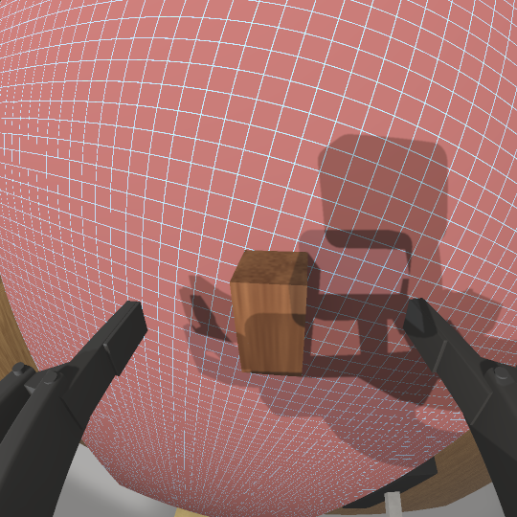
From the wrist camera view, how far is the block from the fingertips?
1.3 centimeters.
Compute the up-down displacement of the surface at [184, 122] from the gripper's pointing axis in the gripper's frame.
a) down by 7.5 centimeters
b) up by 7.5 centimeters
b) up by 7.5 centimeters
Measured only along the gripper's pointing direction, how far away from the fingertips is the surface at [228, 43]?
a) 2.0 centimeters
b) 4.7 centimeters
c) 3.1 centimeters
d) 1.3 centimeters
c) 3.1 centimeters
